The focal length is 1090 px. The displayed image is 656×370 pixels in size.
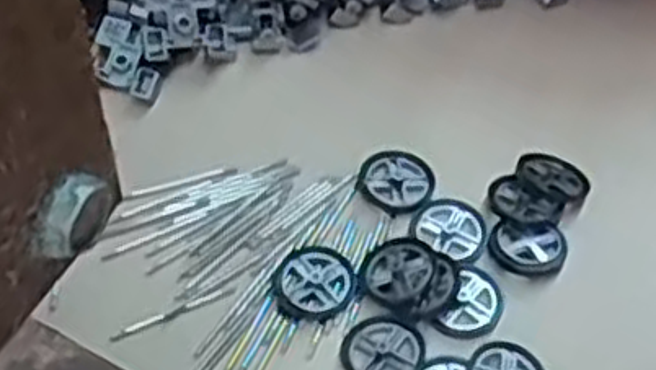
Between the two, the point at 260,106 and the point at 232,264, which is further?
the point at 260,106

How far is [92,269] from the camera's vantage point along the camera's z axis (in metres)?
0.380

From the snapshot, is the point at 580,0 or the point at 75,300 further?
the point at 580,0

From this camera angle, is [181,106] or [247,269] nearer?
[247,269]

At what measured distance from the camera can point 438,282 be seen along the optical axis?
0.369 m

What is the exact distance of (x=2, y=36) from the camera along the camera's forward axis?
0.115 meters

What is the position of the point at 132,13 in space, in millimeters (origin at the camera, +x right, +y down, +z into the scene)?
(-76, -67, 433)

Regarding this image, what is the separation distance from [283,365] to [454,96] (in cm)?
15.0

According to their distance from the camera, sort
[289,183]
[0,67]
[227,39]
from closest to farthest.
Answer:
[0,67]
[289,183]
[227,39]

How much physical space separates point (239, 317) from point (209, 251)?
29mm

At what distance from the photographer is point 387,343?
0.359 meters

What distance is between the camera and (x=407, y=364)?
13.97 inches

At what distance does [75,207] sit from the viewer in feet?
0.451

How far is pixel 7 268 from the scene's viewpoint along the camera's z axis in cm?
13.3

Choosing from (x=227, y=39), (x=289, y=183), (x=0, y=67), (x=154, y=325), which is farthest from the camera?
(x=227, y=39)

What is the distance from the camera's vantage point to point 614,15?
0.457m

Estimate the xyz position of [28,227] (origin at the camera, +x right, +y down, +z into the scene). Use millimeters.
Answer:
(-37, 5, 134)

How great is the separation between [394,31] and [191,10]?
0.281 ft

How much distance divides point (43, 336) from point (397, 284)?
11.9 cm

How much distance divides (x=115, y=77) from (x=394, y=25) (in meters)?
0.116

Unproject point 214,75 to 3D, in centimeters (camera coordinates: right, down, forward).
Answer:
(-4.5, -4.3, 43.8)

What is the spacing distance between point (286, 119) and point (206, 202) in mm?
52

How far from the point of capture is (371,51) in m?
0.452
